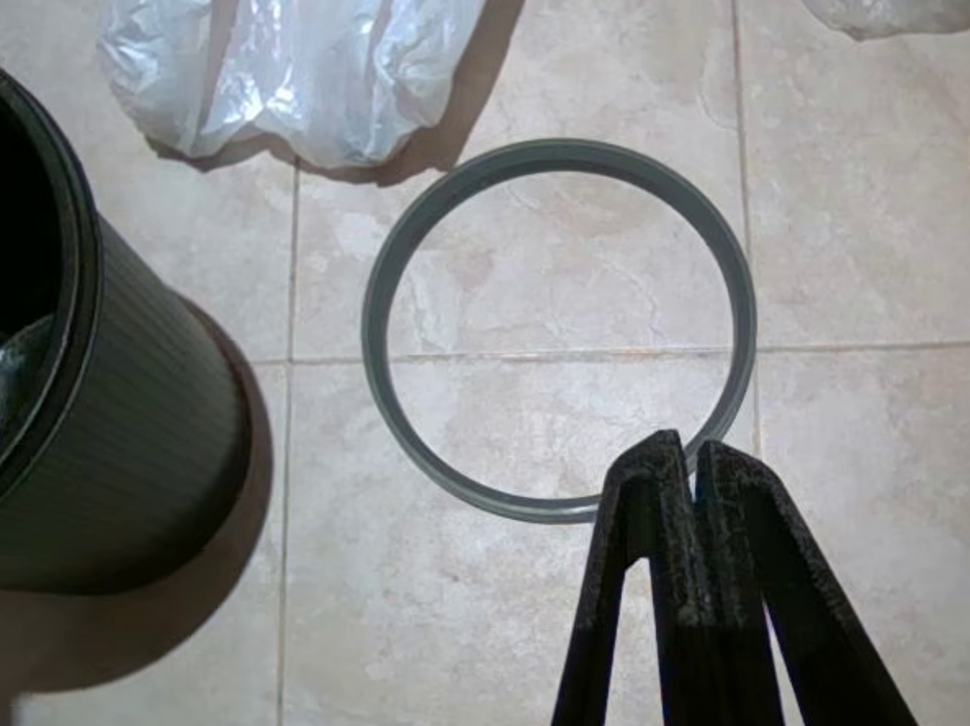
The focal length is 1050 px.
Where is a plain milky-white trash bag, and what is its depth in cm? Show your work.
Position in the image: (288, 25)
Opposite edges: (98, 44), (465, 44)
Size in the image = 465 - 98 = 367 px
Physical size ≈ 23.3 cm
Distance from the camera = focal length * physical size / size in the image = 1050 * 23.3 / 367 = 66.7 cm
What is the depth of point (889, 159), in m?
0.71
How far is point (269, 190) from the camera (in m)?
0.71
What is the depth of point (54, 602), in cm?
67.1
